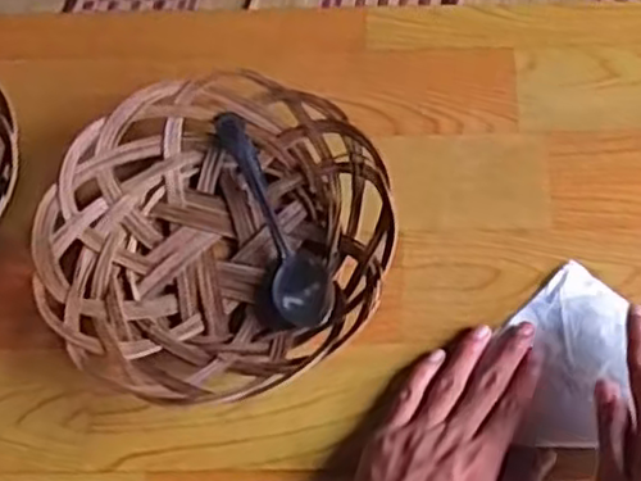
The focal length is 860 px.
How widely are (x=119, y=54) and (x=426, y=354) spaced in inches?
15.00

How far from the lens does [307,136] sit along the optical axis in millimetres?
630

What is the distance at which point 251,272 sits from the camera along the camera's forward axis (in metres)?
0.610

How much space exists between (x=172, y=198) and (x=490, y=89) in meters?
0.258

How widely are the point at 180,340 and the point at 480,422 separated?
206mm

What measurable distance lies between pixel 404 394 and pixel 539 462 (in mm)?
94

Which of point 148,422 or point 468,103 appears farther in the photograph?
point 468,103

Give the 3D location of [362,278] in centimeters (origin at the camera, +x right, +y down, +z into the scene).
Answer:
(2.9, 2.5, 57.1)

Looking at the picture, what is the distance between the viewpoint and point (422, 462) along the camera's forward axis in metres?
0.507

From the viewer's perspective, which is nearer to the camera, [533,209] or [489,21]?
[533,209]

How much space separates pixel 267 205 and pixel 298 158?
0.045 meters

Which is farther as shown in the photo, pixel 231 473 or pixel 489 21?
pixel 489 21

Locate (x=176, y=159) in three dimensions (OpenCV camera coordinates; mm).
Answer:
(-105, -60, 651)

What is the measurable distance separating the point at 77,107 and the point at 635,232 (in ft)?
1.480

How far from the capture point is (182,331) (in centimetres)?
59.2

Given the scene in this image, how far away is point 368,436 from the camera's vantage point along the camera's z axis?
540mm

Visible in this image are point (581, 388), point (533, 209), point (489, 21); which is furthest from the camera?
point (489, 21)

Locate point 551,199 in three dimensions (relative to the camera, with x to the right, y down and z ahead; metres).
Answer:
(0.168, -0.030, 0.604)

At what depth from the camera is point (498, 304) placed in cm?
58.0

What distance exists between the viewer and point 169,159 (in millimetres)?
650

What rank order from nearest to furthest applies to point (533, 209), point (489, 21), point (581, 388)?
1. point (581, 388)
2. point (533, 209)
3. point (489, 21)

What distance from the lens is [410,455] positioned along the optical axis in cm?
51.5

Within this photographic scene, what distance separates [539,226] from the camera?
0.597 metres
